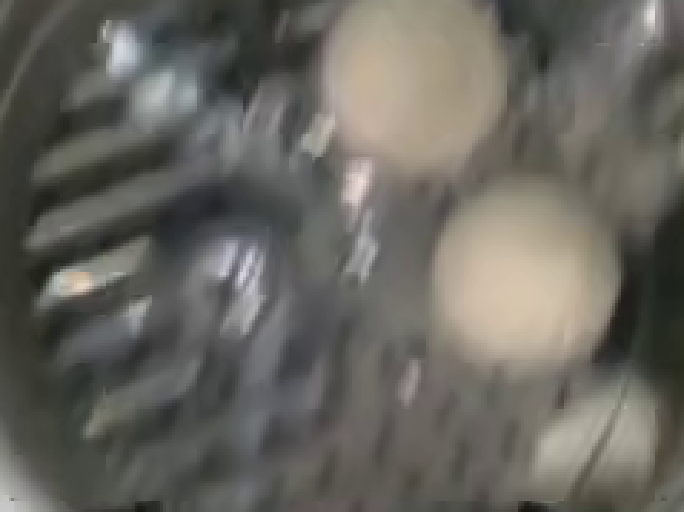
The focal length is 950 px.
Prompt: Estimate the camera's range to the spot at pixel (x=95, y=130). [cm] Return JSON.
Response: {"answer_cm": 36.0}

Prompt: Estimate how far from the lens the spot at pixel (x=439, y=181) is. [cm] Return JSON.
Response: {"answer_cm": 39.7}

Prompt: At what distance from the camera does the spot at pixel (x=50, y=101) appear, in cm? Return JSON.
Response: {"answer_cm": 35.5}

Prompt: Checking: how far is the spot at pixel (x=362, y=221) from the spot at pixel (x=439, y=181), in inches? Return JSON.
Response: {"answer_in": 1.5}

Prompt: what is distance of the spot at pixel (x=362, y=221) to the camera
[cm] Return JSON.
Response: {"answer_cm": 38.6}

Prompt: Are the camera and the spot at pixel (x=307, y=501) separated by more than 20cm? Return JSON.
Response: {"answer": true}

